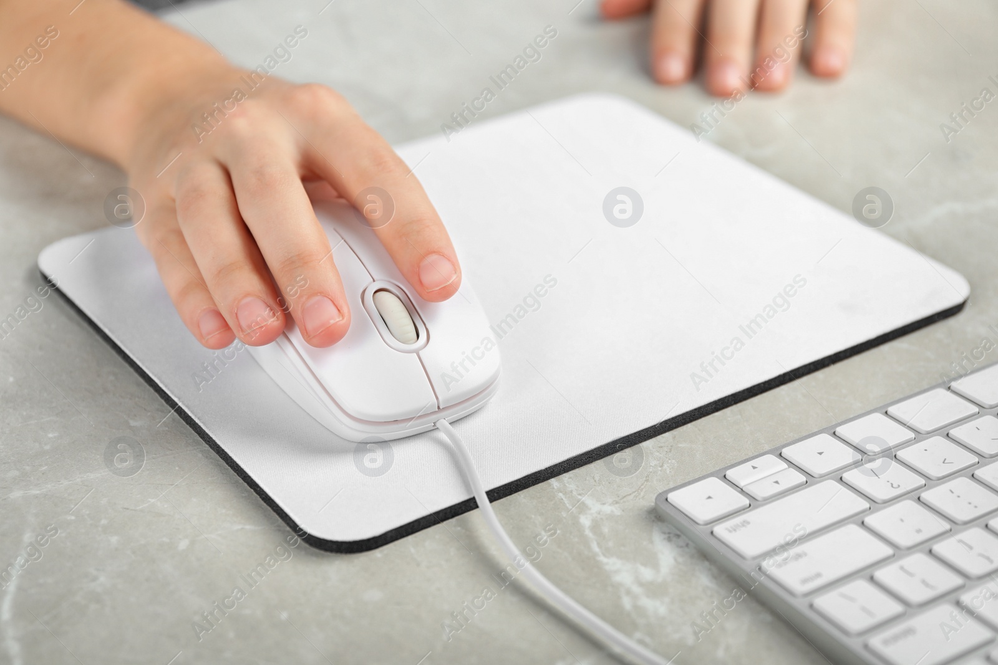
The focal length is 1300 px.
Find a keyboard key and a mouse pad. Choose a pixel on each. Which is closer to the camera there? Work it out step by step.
Keyboard key: at (788, 518), depth ~ 32.0 cm
Mouse pad: at (563, 297), depth ~ 40.7 cm
Comparison: 32.0 < 40.7
Answer: keyboard key
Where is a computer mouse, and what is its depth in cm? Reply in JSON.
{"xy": [387, 348], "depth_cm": 35.0}
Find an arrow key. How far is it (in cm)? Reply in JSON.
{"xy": [708, 500], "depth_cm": 32.9}
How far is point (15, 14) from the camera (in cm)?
52.0
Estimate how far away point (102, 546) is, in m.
0.327
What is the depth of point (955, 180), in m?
0.476
